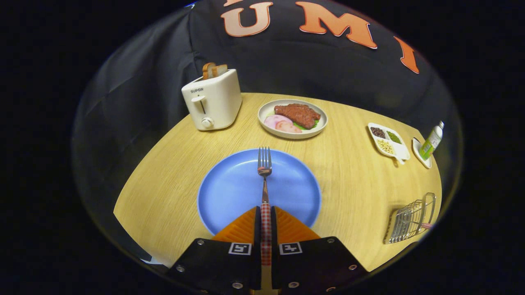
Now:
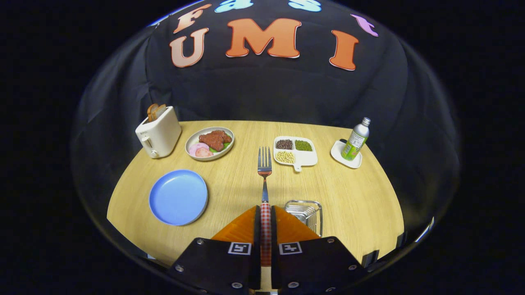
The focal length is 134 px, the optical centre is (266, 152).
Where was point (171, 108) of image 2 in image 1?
[234, 70]
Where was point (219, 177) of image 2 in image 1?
[319, 164]
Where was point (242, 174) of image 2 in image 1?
[348, 163]
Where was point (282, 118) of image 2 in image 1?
[357, 105]
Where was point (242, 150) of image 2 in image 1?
[336, 132]
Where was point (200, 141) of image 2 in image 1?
[277, 113]
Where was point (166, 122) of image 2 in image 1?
[229, 83]
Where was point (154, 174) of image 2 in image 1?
[204, 153]
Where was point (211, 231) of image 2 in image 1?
hidden
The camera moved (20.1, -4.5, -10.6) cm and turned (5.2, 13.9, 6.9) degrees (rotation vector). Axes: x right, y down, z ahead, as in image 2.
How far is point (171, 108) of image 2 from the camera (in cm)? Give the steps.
In image 1: (234, 70)
Lens distortion: too large to triangulate
Depth by eye ≈ 47.7 cm
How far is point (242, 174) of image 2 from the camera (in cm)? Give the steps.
In image 1: (348, 163)
Lens distortion: too large to triangulate
Depth by eye ≈ 41.5 cm
